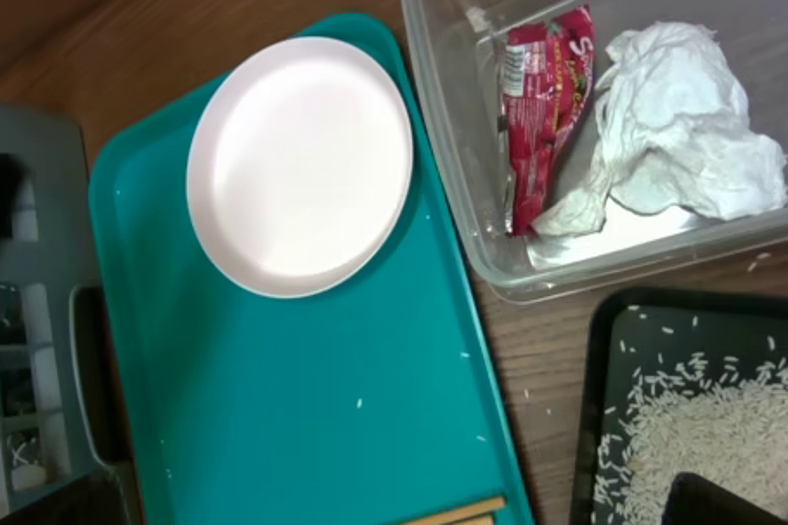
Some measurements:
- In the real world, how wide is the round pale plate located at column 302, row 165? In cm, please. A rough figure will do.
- 19 cm.
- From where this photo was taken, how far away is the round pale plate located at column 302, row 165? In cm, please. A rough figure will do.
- 42 cm.
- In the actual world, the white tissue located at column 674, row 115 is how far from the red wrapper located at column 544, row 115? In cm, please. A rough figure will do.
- 7 cm.
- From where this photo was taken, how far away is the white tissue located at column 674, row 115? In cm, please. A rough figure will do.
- 28 cm.
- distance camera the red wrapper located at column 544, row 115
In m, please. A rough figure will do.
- 0.33 m.
